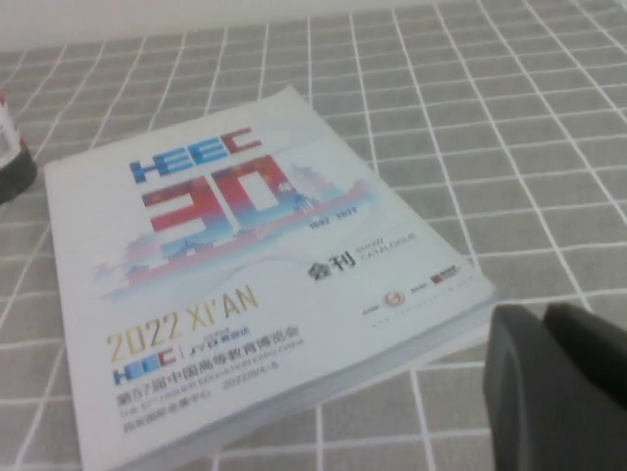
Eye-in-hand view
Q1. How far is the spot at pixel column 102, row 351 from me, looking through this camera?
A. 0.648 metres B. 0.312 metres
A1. B.

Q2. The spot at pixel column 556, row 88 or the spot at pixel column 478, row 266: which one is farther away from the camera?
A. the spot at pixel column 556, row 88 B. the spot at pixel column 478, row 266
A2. A.

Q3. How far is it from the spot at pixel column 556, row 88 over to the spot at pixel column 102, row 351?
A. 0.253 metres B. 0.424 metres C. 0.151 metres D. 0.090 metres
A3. B.

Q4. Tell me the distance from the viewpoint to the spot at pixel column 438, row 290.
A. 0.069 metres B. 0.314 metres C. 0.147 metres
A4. B.

